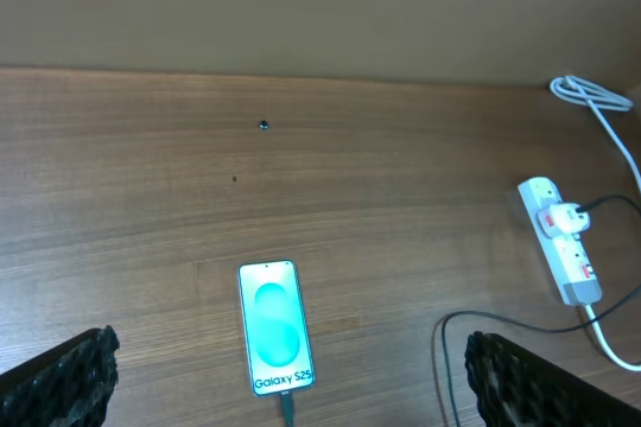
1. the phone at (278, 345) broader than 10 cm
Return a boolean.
false
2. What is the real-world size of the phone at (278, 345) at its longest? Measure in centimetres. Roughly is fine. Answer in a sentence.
The longest visible dimension of the phone at (278, 345) is 14 cm.
